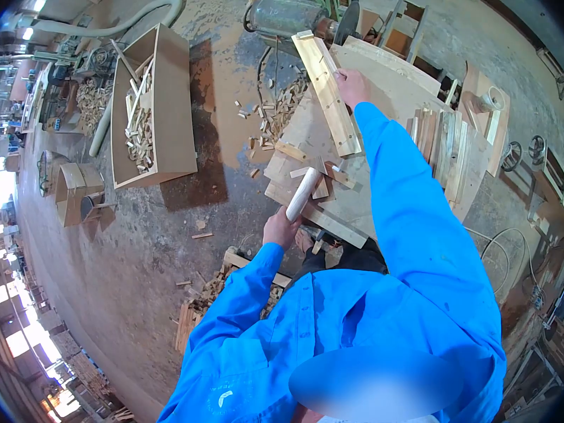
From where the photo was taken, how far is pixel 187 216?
5.587 feet

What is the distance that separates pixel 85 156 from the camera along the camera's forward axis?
2.149m

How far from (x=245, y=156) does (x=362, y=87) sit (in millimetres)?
1154

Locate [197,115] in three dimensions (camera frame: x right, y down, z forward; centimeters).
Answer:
(-69.4, -79.0, 157.5)

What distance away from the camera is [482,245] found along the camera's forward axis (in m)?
1.157

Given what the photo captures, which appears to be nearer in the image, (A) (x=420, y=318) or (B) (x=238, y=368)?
(A) (x=420, y=318)

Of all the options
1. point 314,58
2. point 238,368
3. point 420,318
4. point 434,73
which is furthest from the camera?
point 434,73

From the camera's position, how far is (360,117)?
1.412 feet

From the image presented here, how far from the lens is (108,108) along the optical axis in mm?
1704

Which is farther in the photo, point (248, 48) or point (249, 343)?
point (248, 48)

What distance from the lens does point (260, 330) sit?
0.300 meters

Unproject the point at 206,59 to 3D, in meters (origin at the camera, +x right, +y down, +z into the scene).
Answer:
(-0.660, -1.338, 1.488)

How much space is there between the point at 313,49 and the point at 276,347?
725mm

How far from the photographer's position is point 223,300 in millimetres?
427

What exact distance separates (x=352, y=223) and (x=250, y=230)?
1.061 meters

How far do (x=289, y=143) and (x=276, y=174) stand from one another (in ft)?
0.319

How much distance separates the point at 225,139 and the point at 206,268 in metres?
1.069

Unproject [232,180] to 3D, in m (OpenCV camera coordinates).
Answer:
(-0.366, -0.231, 1.582)

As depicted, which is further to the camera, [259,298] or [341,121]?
[341,121]

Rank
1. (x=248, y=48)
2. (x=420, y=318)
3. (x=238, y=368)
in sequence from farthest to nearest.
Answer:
1. (x=248, y=48)
2. (x=238, y=368)
3. (x=420, y=318)

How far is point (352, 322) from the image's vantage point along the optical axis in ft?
0.803

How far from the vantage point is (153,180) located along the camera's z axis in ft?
5.733

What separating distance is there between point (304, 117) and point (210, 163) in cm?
117.7
